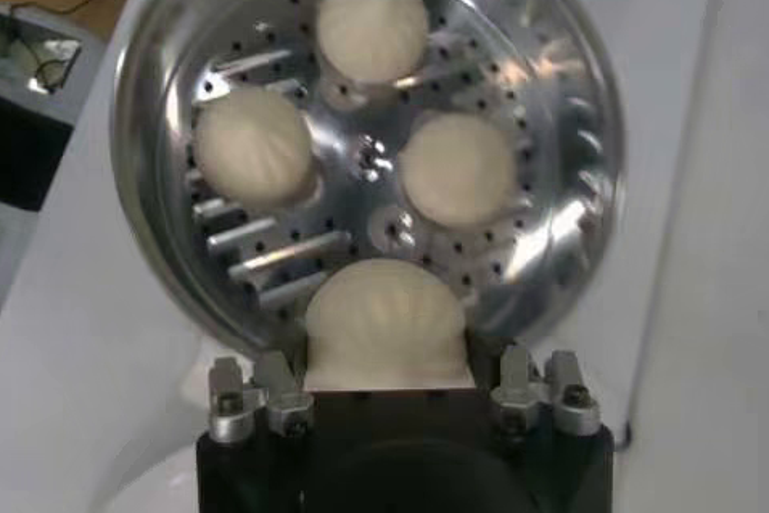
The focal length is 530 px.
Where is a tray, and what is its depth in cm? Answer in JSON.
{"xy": [369, 222], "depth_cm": 35.9}
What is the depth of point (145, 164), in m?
0.31
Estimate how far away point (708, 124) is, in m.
0.57
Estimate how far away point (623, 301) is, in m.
0.54
